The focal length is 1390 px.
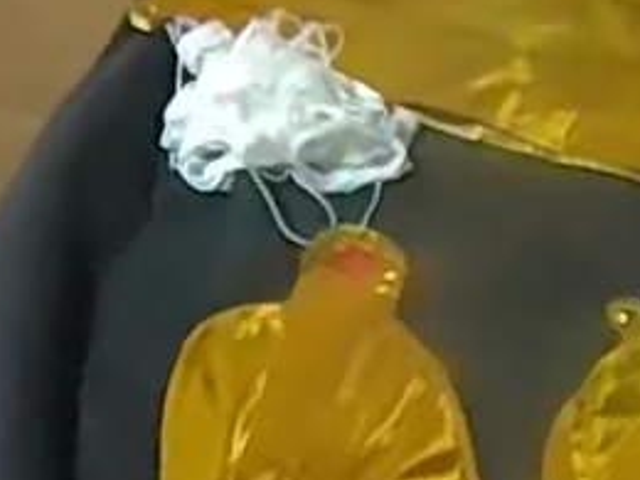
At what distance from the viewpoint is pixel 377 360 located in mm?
504

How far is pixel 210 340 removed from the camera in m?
0.485

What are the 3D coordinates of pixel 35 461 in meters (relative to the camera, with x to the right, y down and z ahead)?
(-0.094, 0.074, 0.466)

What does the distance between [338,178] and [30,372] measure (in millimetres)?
146

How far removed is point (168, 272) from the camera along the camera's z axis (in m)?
0.534

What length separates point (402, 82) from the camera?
0.608 metres

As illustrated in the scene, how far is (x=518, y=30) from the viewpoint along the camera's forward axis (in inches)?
24.13

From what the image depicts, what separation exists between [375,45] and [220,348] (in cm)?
19.7

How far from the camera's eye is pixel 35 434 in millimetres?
473

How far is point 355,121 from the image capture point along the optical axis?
0.555 meters

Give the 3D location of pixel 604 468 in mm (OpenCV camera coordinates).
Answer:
(97, 78, 464)

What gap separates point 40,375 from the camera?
0.488m

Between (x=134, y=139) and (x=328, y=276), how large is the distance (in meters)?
0.104

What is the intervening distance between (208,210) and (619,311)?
16.7 cm

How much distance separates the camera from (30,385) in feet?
1.590

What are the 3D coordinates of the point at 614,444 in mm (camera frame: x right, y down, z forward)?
(101, 70, 469)
